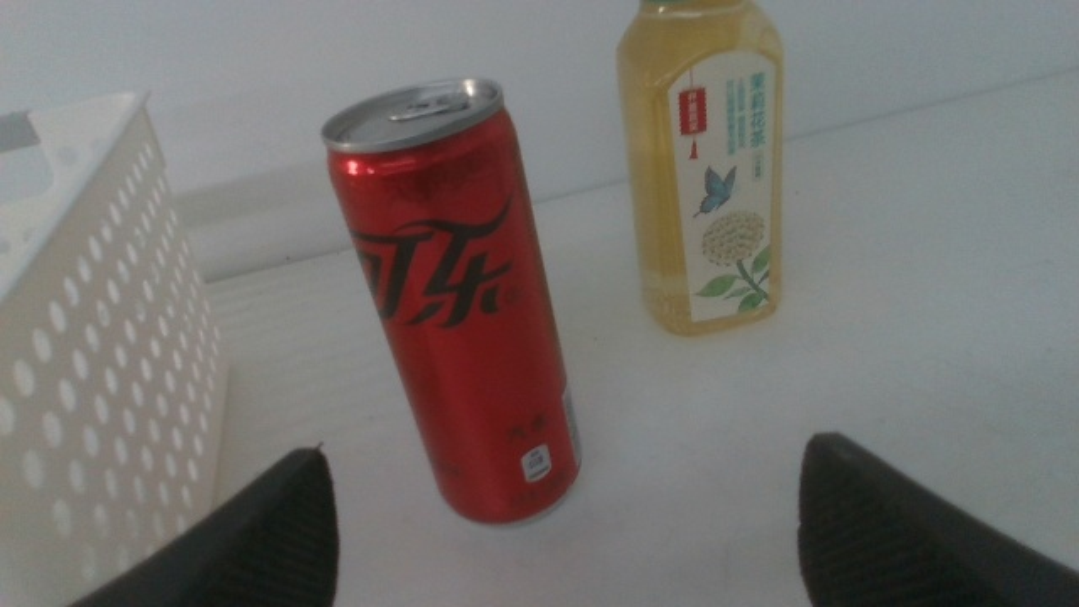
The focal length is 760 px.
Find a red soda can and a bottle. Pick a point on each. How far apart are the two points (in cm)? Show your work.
Red soda can: pixel (425, 152), depth ~ 19.6 cm
Bottle: pixel (698, 48), depth ~ 28.6 cm
Offset across the image ~ 10.5 cm
Depth offset = 28.6 - 19.6 = 9.0 cm
Distance = sqrt(offset across the image**2 + depth offset**2) = sqrt(10.5**2 + 9.0**2) = 13.8 cm
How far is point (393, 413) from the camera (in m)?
0.344
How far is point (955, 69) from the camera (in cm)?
52.8
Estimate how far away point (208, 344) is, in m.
0.359
